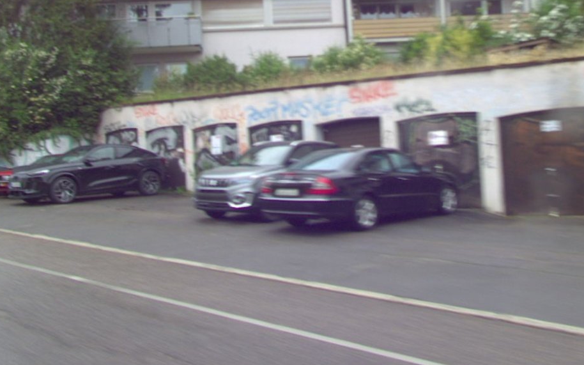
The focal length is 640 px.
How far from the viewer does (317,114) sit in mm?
16805

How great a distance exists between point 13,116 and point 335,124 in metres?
12.4

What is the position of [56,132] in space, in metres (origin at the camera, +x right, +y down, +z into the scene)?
(-8.49, -1.75, 23.11)

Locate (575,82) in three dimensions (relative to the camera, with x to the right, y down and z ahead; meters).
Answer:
(5.57, -1.91, 12.35)

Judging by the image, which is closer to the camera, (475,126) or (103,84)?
(475,126)

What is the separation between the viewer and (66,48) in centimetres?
2297

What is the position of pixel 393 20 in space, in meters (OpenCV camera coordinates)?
(5.09, -7.84, 31.30)

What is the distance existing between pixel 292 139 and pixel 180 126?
484 cm

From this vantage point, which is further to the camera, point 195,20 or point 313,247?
point 195,20

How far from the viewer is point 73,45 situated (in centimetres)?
2306

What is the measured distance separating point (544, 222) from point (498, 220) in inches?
38.1

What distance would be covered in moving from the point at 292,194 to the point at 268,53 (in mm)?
19473

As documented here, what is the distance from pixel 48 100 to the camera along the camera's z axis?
22.8 m

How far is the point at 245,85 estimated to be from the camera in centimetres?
2499

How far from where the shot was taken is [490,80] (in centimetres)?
1356

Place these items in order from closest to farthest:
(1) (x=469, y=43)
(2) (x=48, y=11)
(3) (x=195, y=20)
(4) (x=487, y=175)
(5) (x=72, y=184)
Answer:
1. (4) (x=487, y=175)
2. (5) (x=72, y=184)
3. (1) (x=469, y=43)
4. (2) (x=48, y=11)
5. (3) (x=195, y=20)

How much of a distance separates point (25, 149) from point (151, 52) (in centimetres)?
769

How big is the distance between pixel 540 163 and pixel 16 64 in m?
19.7

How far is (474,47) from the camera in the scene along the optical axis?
20175mm

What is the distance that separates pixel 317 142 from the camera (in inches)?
668

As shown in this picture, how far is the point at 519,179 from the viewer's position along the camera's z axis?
13277mm

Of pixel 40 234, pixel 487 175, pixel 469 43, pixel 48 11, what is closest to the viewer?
pixel 40 234

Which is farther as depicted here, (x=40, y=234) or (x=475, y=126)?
(x=475, y=126)
